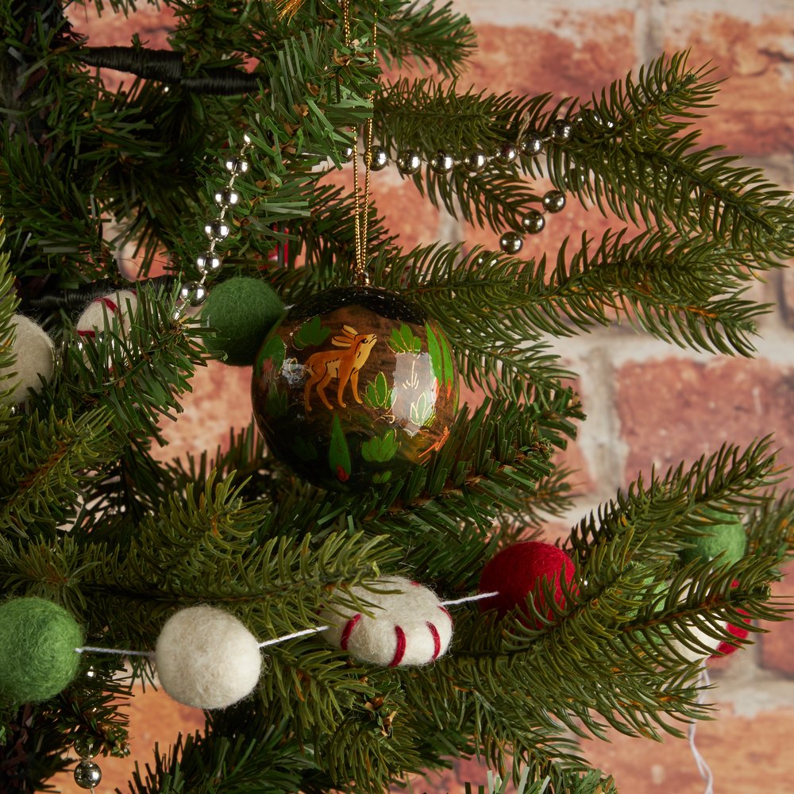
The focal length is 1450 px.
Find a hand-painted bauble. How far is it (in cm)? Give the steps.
Location: (355, 388)
Edges: (261, 429), (449, 345)
Size in the image = sqrt((449 - 261)^2 + (429 - 345)^2) = 206 px
Physical size ≈ 5.4 cm
Depth = focal length * physical size / size in the image = 1450 * 5.4 / 206 = 38.0 cm
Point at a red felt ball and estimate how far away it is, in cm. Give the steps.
Location: (525, 578)
Edges: (479, 602), (569, 557)
Size in the image = sqrt((569 - 479)^2 + (602 - 557)^2) = 101 px
Physical size ≈ 2.7 cm
Depth = focal length * physical size / size in the image = 1450 * 2.7 / 101 = 38.8 cm
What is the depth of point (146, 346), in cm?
34.7
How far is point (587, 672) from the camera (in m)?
0.353
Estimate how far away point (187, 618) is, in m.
0.333
